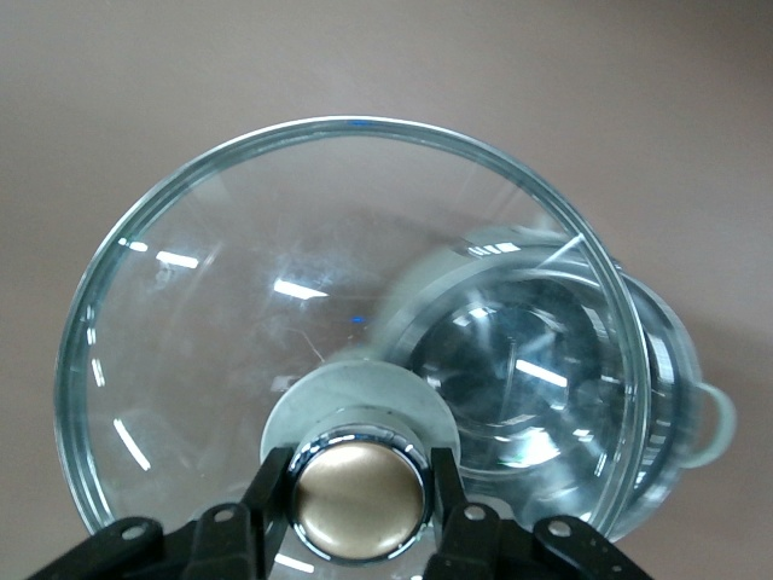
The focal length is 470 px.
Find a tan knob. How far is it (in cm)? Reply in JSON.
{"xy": [358, 489], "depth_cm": 13.5}
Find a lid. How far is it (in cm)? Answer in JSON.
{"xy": [153, 349], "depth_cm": 20.9}
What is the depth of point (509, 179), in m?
0.184
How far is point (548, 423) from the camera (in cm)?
22.1
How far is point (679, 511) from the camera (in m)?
0.497
